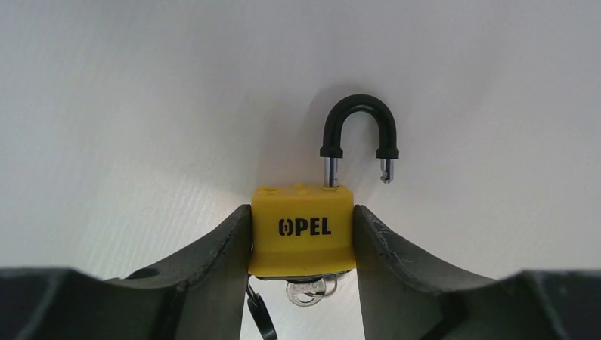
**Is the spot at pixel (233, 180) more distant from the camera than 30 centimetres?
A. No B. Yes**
A. No

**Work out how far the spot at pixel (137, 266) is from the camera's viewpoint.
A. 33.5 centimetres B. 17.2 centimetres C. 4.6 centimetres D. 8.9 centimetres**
B. 17.2 centimetres

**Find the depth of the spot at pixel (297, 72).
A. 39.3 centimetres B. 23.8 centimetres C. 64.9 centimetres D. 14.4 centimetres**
D. 14.4 centimetres

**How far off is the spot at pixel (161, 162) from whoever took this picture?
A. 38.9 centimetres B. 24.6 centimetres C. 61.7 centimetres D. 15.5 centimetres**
D. 15.5 centimetres

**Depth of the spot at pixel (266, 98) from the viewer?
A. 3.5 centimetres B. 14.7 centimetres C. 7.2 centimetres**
B. 14.7 centimetres

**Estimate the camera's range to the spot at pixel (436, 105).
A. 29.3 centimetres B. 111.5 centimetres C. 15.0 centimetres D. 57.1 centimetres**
C. 15.0 centimetres

